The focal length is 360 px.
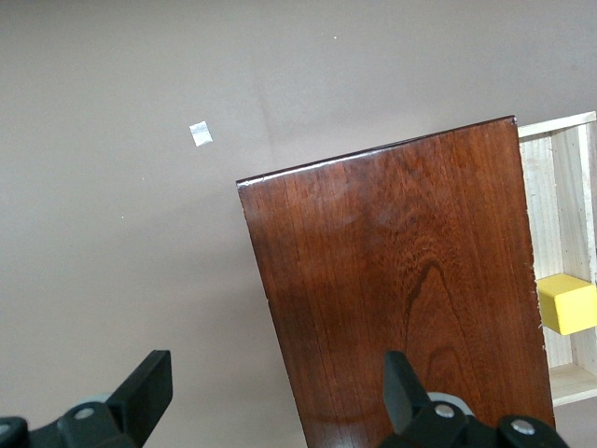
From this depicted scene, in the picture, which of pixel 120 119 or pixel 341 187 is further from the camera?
pixel 120 119

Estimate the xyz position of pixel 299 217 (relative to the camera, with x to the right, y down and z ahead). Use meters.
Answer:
(-0.001, -0.009, 0.326)

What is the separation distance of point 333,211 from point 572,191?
0.287m

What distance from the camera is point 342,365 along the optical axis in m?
0.352

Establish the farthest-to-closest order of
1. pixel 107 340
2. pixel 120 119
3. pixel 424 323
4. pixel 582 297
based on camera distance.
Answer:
1. pixel 107 340
2. pixel 120 119
3. pixel 582 297
4. pixel 424 323

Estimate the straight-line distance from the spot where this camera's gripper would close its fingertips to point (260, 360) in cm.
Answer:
43.4

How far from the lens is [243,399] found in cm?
57.8

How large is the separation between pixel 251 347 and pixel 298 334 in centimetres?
24.9

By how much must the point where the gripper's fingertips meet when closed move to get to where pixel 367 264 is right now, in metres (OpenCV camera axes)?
(0.071, -0.028, 0.172)

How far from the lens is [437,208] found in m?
0.331

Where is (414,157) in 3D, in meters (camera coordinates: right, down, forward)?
(0.101, -0.063, 0.322)

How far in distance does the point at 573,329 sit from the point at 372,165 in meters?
0.303

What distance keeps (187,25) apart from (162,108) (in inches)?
4.57

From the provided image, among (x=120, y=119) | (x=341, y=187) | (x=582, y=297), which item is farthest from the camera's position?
(x=120, y=119)

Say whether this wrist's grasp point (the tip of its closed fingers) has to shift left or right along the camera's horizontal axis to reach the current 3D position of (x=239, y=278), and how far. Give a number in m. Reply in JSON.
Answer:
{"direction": "left", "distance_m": 0.084}

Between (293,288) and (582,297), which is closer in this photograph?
(293,288)

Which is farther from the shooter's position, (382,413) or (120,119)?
(120,119)

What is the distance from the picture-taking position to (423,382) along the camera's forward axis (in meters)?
0.360

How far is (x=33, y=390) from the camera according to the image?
55.7 centimetres

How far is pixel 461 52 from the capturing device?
51.0 centimetres

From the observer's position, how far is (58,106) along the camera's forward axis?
1.620 ft

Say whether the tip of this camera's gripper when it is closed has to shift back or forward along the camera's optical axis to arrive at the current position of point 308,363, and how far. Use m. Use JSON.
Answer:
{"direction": "forward", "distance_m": 0.185}

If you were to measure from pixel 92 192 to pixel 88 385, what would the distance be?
30.3cm

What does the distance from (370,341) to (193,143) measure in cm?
35.6

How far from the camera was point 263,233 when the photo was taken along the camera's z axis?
32.7 cm

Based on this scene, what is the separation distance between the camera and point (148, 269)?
1.761 ft

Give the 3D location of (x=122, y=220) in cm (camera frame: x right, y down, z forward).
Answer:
(-26.0, -1.1, 52.3)
